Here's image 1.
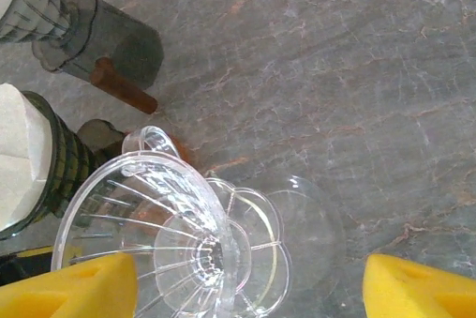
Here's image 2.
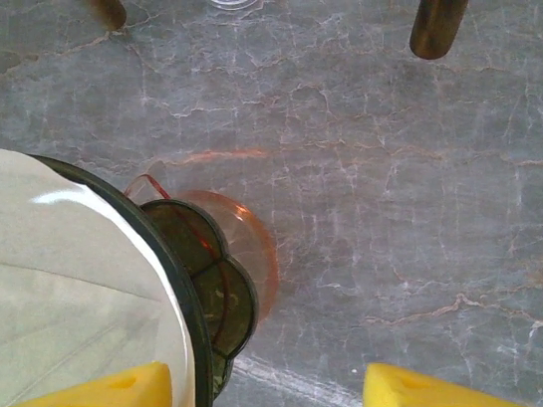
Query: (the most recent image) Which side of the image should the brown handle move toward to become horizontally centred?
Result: left
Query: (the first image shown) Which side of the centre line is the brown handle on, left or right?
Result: left
